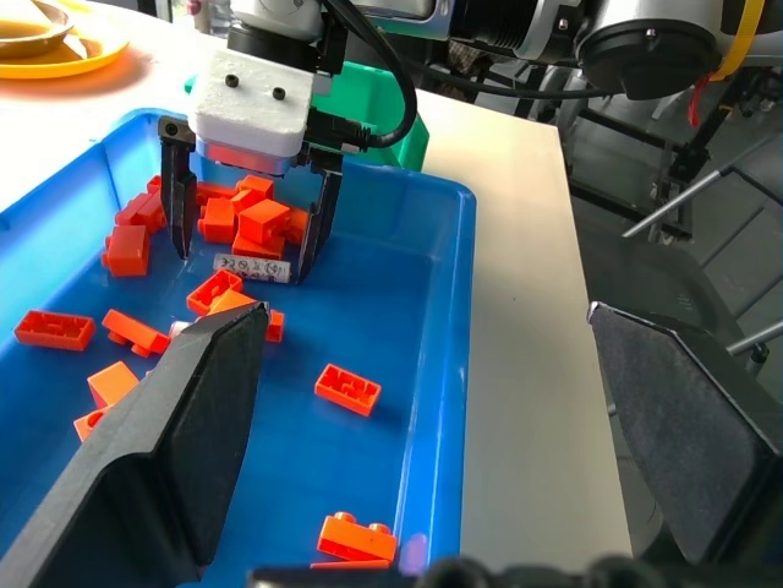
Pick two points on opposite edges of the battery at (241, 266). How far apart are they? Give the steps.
Real size ≈ 4.5 cm
Edges: (214, 263), (290, 273)
Size in the image = √((290 - 214)² + (273 - 263)²) = 77 px
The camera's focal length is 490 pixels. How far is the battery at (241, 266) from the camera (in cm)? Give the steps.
Depth = focal length × real size / size in the image = 490 × 4.5 / 77 = 28.6 cm
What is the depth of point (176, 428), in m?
0.062
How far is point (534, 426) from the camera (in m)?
0.267
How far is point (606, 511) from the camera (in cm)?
24.2
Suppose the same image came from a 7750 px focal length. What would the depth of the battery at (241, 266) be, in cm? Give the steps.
Depth = focal length × real size / size in the image = 7750 × 4.5 / 77 = 452.9 cm
